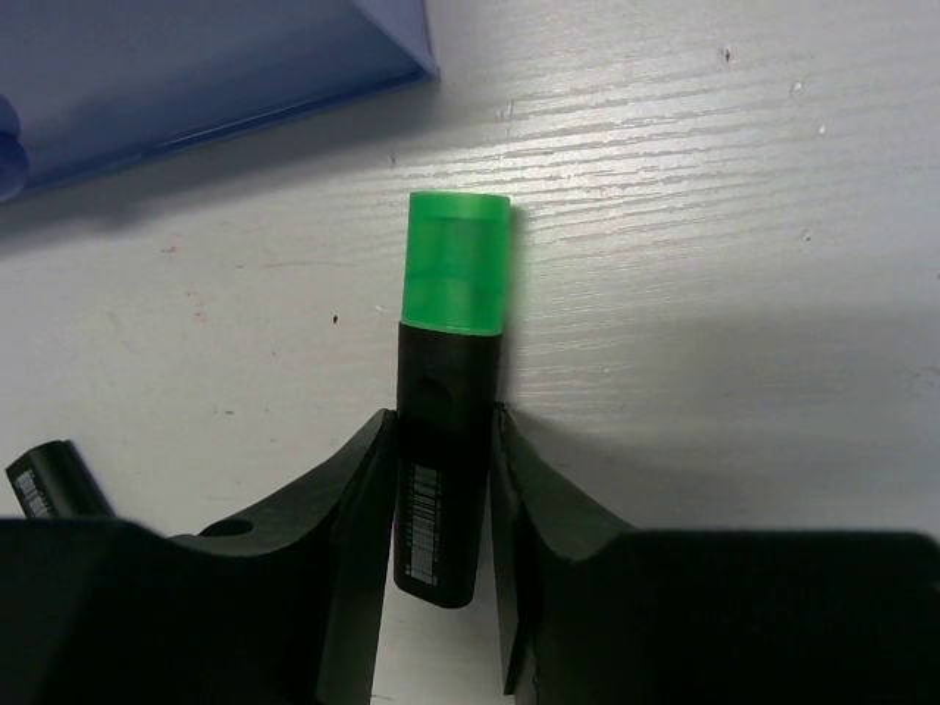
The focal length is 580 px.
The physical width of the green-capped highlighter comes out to 2.4 cm.
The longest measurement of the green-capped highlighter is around 10.3 cm.
